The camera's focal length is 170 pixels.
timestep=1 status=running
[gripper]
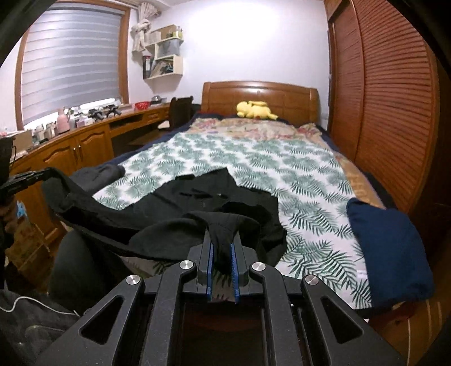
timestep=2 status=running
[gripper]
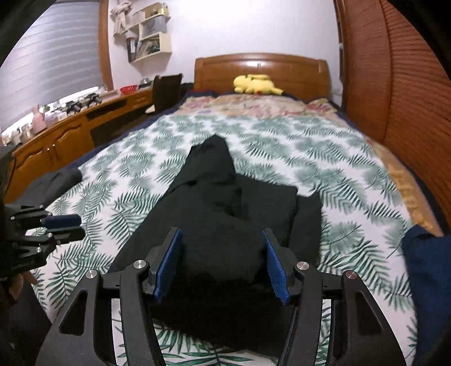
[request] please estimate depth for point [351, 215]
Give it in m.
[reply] 0.28
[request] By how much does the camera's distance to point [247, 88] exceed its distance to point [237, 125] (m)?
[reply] 0.57
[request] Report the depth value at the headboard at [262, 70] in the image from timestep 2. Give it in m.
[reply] 1.44
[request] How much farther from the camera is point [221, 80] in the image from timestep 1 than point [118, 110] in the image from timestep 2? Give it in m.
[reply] 0.65
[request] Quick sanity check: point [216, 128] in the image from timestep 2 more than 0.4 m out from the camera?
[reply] yep
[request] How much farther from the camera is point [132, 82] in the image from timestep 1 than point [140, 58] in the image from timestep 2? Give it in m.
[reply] 0.27
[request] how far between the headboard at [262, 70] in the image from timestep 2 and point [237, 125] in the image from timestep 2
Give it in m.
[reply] 1.12
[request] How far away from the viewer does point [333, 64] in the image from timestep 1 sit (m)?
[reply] 1.12
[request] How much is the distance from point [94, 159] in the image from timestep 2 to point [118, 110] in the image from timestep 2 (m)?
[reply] 0.95
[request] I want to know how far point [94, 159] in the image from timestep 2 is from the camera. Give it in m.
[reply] 0.66
